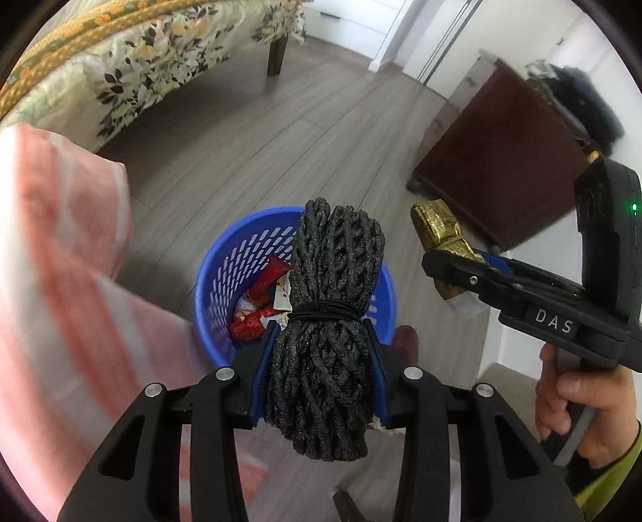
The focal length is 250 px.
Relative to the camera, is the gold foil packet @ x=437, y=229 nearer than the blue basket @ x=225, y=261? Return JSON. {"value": true}
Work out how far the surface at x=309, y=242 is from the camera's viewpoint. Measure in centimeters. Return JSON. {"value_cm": 11.6}
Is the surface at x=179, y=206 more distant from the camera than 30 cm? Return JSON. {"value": true}
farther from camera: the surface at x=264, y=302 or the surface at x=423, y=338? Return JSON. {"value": "surface at x=423, y=338"}
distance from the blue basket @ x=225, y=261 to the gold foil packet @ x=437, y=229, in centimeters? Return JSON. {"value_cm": 26.7}
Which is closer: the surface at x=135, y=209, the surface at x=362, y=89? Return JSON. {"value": "surface at x=135, y=209"}
